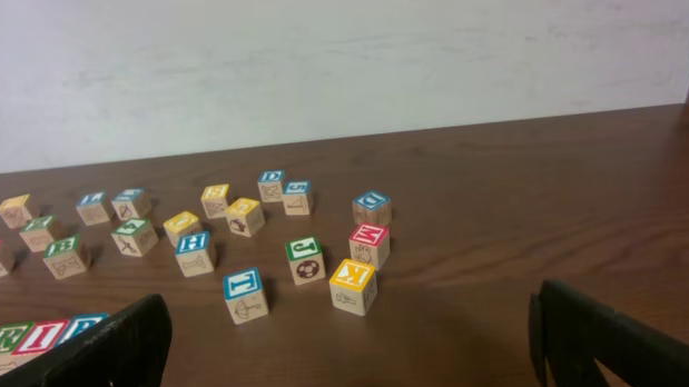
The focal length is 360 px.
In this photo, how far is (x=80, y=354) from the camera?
0.217ft

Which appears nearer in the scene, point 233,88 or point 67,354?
point 67,354

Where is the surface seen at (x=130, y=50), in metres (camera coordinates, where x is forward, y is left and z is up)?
(0.546, 0.328, 0.220)

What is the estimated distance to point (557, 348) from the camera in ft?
0.28

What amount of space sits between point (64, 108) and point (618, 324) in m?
0.76

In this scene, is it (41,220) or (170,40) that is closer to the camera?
(41,220)

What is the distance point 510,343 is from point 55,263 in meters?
0.44

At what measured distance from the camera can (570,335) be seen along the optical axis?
7.9 centimetres

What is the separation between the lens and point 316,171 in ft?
1.72

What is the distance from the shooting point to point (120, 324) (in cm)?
7.6

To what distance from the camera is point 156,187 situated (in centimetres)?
53.8

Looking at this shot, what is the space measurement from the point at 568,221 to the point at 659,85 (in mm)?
404

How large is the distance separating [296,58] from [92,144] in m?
0.39

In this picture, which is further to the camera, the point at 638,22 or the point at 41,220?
the point at 638,22

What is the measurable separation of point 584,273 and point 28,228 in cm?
58.7

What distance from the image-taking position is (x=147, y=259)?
1.294ft

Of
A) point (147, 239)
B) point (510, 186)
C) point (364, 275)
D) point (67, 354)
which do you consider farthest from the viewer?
point (510, 186)

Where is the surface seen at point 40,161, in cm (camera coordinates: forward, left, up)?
(64.3, 54.8, 5.7)

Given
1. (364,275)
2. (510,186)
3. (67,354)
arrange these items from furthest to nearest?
(510,186), (364,275), (67,354)

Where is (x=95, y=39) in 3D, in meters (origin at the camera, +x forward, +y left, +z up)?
(0.537, 0.377, 0.233)

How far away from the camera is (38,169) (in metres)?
0.65

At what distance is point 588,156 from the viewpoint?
479mm

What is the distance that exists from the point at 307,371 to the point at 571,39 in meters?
0.59
